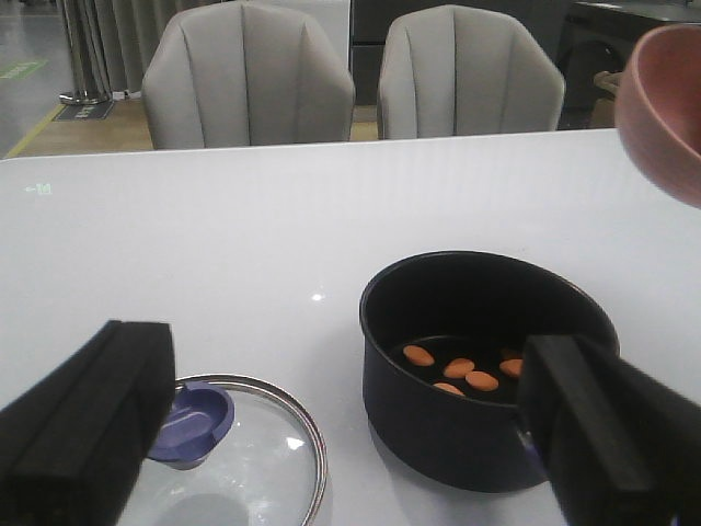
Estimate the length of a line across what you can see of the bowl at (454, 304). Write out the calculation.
Actual span: about 17.5 cm
Edge pixels: (408, 464), (525, 262)
Apparent span = sqrt((525 - 408)^2 + (464 - 262)^2) = 233 px
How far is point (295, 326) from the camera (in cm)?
48.9
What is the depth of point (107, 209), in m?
0.682
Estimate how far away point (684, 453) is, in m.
0.070
